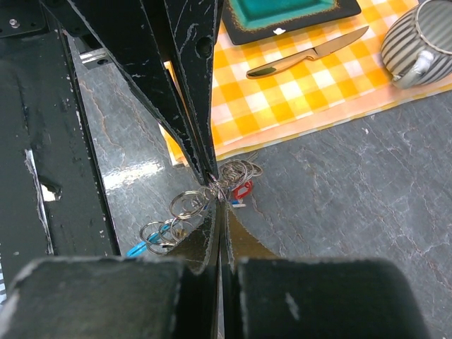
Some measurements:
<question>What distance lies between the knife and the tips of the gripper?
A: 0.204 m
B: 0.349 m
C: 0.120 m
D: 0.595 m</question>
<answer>B</answer>
